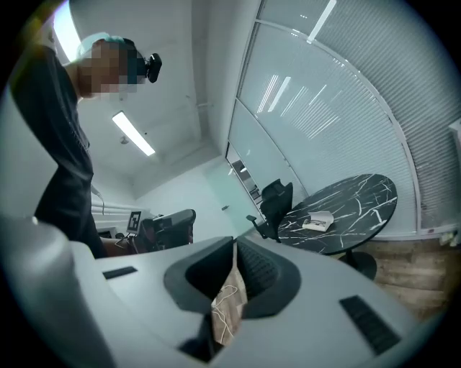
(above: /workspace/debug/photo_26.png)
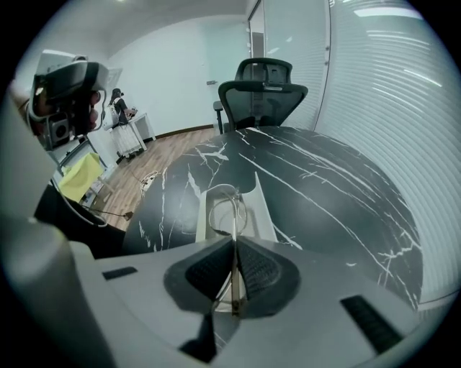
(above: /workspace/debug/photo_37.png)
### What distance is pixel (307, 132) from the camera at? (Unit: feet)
1.2

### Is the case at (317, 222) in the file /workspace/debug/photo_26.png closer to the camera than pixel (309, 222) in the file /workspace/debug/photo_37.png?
No

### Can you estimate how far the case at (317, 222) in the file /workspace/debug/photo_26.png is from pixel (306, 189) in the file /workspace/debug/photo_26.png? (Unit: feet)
2.6

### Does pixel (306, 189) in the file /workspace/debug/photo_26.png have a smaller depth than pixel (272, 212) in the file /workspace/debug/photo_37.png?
No

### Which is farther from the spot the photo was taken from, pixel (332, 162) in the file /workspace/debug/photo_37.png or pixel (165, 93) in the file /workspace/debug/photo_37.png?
pixel (165, 93) in the file /workspace/debug/photo_37.png

